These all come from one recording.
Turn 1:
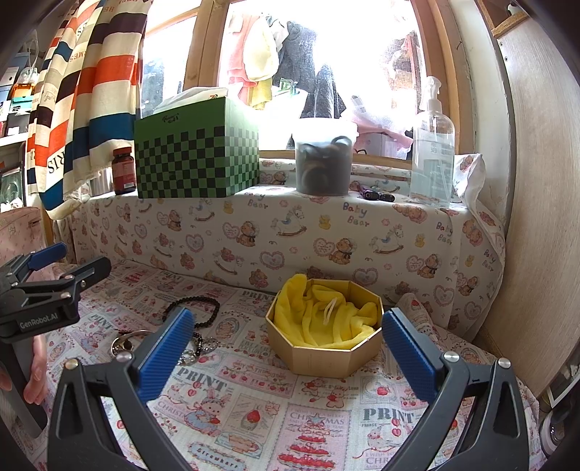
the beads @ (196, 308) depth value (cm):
27.2
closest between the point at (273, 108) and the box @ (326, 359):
box @ (326, 359)
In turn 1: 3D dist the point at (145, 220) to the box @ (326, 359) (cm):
36.4
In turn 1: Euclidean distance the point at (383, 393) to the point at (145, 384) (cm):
18.3
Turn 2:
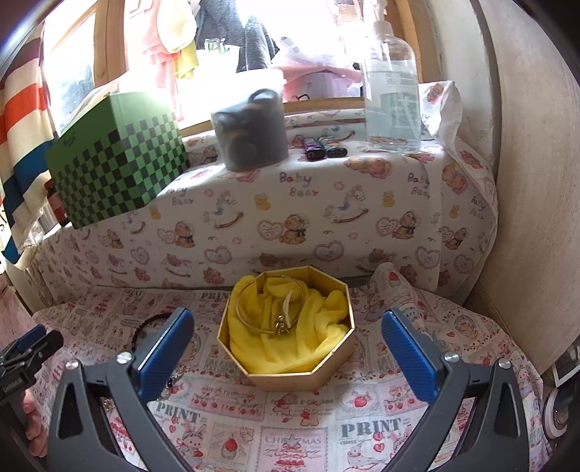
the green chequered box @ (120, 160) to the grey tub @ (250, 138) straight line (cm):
14.0
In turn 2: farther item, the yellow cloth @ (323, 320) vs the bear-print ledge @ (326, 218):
bear-print ledge
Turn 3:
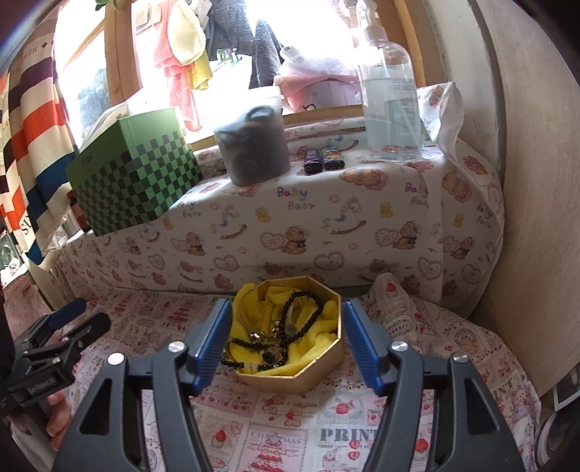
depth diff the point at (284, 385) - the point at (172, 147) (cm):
-9.9
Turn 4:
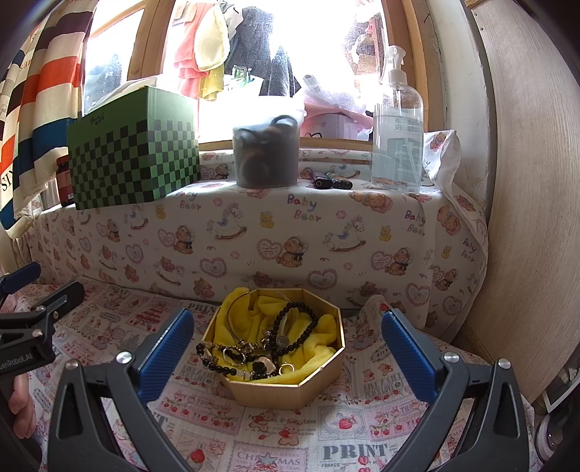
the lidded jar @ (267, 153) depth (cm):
22.8
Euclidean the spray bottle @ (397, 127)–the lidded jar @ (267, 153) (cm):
16.4
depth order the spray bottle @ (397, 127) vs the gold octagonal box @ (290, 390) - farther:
spray bottle
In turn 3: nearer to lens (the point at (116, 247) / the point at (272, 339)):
point at (272, 339)
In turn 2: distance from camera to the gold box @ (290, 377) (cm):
14.2
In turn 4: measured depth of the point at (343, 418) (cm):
12.6
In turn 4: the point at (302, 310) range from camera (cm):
21.9
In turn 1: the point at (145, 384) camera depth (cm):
5.3
